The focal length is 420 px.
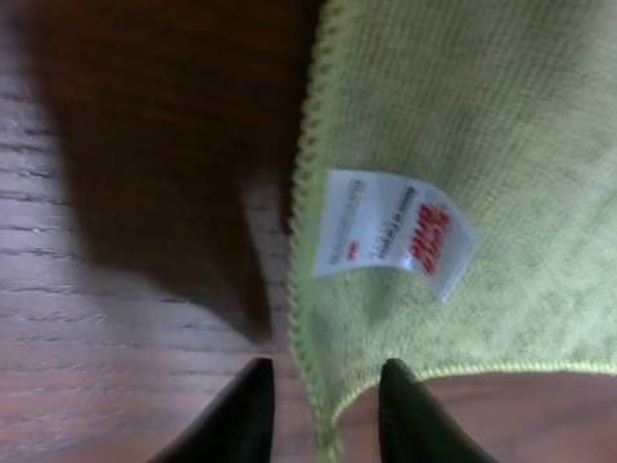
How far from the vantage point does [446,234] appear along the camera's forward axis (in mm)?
94

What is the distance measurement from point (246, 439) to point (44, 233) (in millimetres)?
50

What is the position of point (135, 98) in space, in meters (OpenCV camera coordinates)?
(-0.027, -0.021, 0.067)

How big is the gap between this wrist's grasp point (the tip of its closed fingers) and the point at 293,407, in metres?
0.030

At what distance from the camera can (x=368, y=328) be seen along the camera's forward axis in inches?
4.03

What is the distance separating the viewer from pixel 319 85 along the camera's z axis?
72 millimetres

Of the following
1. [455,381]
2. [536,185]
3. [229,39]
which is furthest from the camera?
[455,381]

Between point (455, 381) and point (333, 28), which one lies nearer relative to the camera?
point (333, 28)

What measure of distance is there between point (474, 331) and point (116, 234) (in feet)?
0.311

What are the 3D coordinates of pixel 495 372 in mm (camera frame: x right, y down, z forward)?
(61, 46, 134)

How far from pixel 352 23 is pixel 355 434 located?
0.120 metres

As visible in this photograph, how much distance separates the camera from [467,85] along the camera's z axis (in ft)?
0.254

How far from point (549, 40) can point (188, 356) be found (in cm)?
10.2

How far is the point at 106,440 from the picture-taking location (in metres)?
0.109

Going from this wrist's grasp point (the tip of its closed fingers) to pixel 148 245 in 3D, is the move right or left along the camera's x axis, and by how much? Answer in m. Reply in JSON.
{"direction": "left", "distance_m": 0.033}

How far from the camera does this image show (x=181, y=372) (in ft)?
0.335

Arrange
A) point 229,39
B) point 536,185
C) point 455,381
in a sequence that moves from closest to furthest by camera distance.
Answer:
point 229,39
point 536,185
point 455,381

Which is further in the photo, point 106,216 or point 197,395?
point 197,395

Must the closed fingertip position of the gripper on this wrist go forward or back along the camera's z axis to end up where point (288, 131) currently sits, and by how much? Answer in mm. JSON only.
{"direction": "back", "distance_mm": 20}

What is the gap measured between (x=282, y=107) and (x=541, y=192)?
2.53 inches

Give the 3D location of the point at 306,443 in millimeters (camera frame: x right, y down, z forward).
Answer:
(-1, 67, 131)

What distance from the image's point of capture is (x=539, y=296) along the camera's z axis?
11.5 centimetres

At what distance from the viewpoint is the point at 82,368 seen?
3.73 inches

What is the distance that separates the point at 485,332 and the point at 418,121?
0.070m

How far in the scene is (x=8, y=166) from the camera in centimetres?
6.9

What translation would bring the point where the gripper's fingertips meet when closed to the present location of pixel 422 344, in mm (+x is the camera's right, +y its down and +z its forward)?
(28, -3, 17)

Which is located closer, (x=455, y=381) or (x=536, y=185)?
(x=536, y=185)
